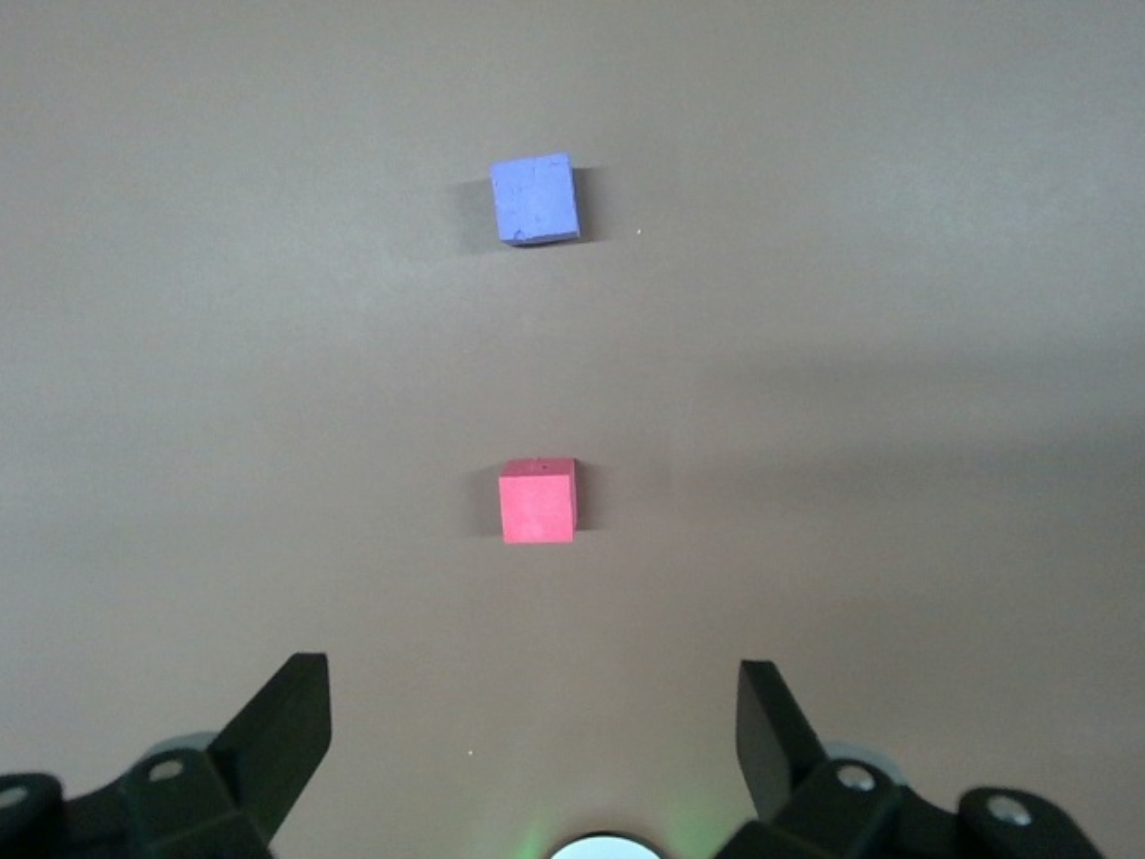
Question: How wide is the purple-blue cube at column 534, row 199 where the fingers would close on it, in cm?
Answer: approximately 6.3 centimetres

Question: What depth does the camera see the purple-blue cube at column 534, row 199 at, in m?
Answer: approximately 0.531 metres

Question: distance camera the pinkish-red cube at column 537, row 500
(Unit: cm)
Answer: approximately 57.7 centimetres

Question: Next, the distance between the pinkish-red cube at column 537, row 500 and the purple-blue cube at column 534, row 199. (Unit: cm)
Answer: approximately 23.9 centimetres

